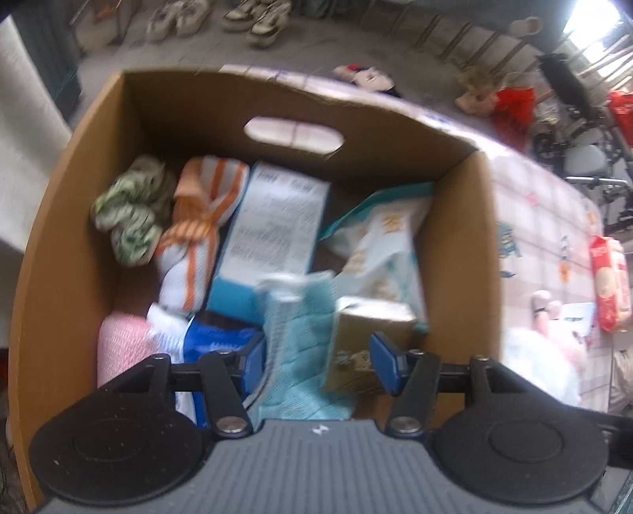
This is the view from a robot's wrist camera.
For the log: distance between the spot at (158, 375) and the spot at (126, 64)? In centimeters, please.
118.2 centimeters.

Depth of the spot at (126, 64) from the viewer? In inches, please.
27.6 inches.

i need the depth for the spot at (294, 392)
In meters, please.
0.209 meters.

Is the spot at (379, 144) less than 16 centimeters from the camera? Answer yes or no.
No.

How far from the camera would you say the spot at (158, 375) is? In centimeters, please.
8.0 centimeters.

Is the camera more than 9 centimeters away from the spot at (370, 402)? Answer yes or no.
Yes.

